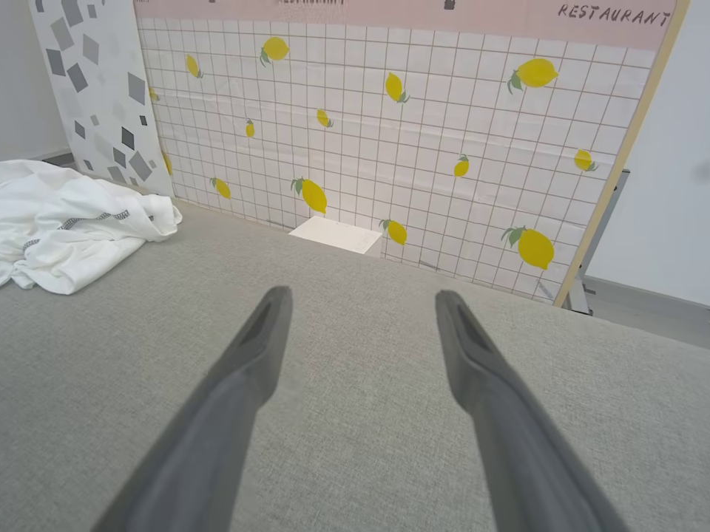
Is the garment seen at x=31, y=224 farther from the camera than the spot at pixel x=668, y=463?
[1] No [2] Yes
[2] Yes
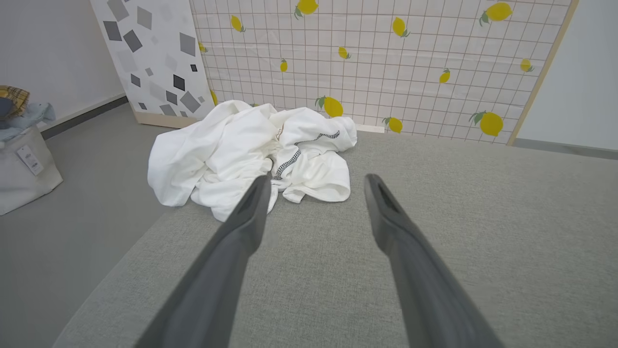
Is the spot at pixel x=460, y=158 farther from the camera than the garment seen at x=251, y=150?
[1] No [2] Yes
[2] Yes
